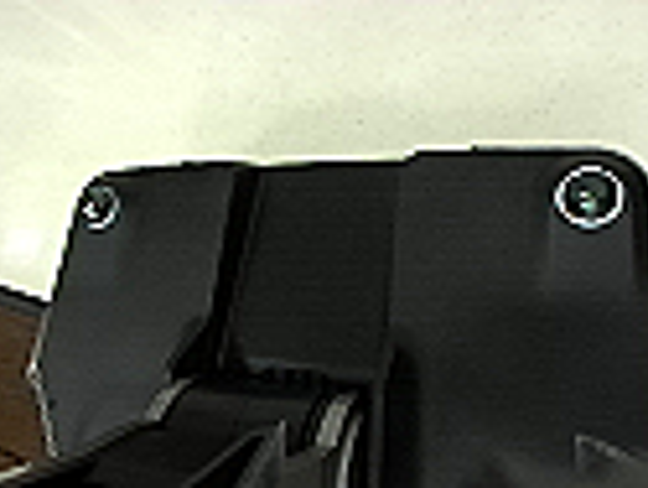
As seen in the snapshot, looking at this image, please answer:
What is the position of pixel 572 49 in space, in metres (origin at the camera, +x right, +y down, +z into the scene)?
(0.382, -0.300, 0.688)

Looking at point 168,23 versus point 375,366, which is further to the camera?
point 168,23

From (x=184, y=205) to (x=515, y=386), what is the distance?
15.68 inches

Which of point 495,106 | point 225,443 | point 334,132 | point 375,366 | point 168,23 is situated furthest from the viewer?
point 168,23

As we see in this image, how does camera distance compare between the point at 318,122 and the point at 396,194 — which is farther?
the point at 318,122

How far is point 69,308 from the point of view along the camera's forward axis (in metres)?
0.58

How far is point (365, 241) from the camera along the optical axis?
49.7 centimetres

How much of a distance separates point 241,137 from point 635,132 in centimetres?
65.3

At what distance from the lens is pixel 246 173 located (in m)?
0.55

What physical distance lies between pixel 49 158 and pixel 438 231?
0.93m

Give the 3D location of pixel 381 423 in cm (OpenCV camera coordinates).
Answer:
(4.6, 14.2, 36.9)

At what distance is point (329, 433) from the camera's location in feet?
1.12

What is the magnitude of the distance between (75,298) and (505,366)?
1.592 feet

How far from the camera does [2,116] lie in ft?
3.80

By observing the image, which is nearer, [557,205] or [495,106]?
[557,205]

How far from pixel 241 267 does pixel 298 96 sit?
17.06 inches

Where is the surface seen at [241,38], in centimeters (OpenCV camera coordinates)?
(-15.6, -39.1, 90.8)

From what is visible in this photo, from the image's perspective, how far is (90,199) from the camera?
58.9 centimetres

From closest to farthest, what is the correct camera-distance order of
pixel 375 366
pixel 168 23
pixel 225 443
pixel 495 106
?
pixel 225 443 < pixel 375 366 < pixel 495 106 < pixel 168 23

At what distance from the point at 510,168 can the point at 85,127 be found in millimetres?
908

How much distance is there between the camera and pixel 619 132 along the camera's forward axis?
64.5 centimetres

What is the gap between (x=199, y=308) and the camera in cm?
50.5

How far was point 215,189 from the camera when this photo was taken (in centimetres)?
54.2
